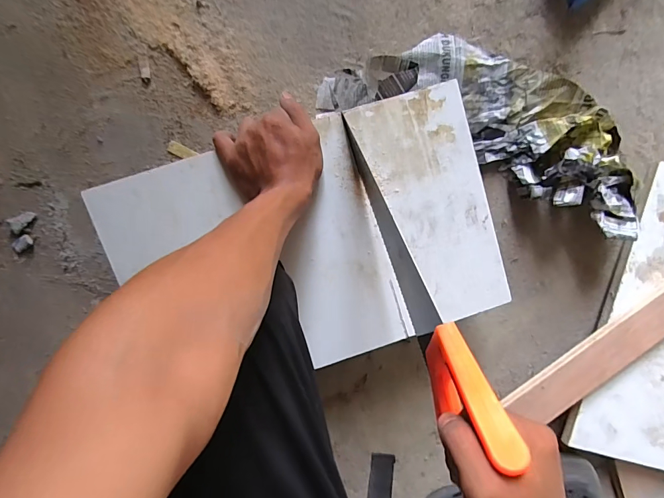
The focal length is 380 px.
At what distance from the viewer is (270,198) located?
1.087 feet

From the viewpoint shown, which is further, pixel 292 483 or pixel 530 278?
pixel 530 278

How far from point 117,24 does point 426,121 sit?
396 millimetres

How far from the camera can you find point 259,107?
0.500 metres

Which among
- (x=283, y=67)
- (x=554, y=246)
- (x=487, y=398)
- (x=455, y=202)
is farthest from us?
(x=554, y=246)

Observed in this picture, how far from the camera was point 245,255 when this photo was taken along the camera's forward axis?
0.841 feet

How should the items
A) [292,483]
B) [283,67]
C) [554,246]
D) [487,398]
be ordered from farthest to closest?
[554,246], [283,67], [292,483], [487,398]

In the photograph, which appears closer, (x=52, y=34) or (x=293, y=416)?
(x=293, y=416)

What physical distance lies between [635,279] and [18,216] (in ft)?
2.751

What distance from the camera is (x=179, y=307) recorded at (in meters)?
0.195

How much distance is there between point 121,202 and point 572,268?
60.4cm

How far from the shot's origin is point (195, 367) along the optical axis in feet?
0.597

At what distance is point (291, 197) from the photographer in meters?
0.353

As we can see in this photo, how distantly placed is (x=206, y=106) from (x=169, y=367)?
1.333 feet

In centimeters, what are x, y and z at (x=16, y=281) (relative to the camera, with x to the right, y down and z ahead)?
(-42.0, 4.3, 50.9)

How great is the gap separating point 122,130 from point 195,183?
0.162 metres

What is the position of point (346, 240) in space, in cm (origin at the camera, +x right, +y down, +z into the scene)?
(1.6, -1.0, 44.1)

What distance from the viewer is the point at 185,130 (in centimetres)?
49.6

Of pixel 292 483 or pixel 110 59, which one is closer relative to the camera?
pixel 292 483

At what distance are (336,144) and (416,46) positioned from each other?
0.196 meters

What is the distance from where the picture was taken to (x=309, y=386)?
1.138 ft

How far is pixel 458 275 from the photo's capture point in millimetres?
457

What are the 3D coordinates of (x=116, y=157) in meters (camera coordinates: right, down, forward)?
(-0.279, -0.119, 0.496)
